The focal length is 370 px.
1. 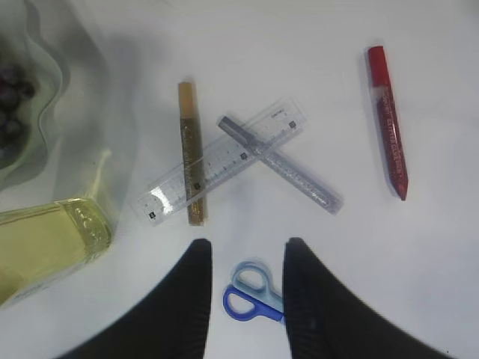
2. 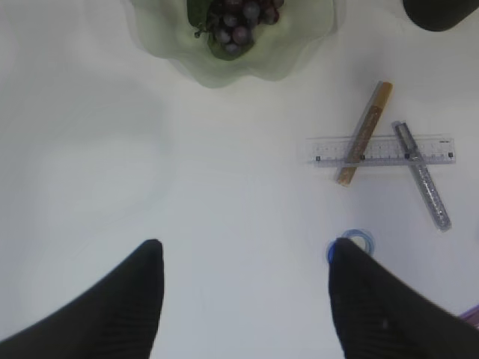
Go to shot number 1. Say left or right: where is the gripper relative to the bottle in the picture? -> right
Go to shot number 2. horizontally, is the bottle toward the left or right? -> right
